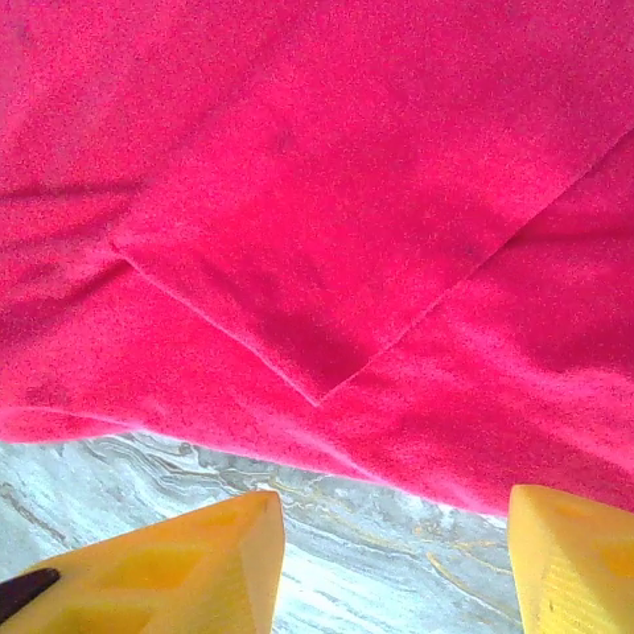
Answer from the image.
Your fingertips get to the t-shirt located at <428, 198> if you move the hand 1.1 centimetres right, 3.9 centimetres up and 8.3 centimetres forward.
